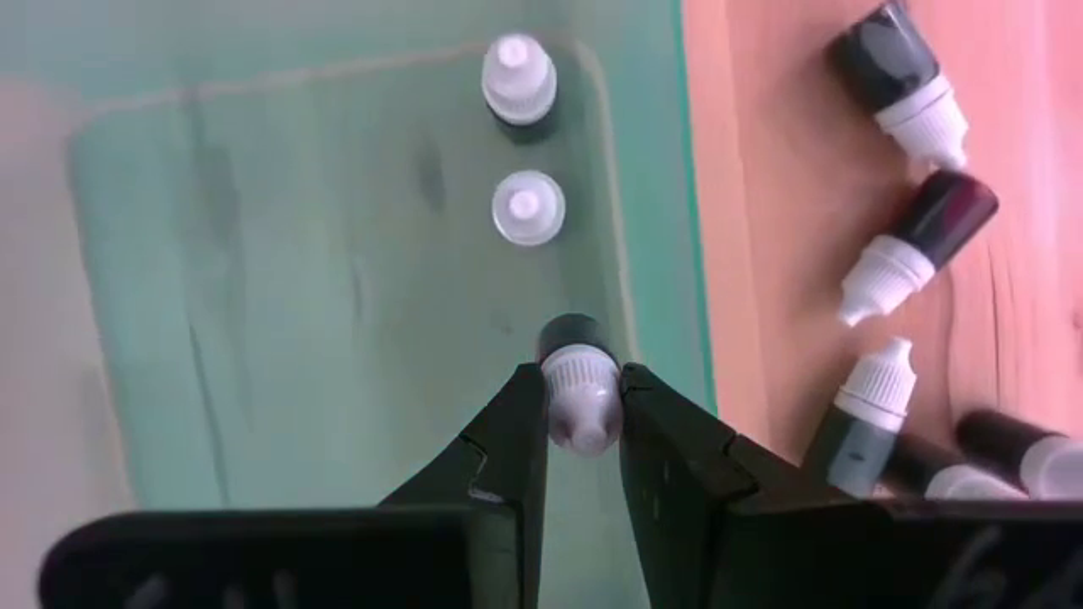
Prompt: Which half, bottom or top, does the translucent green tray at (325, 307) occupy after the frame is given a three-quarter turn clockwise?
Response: bottom

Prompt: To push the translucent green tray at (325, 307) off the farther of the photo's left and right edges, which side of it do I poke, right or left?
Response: left

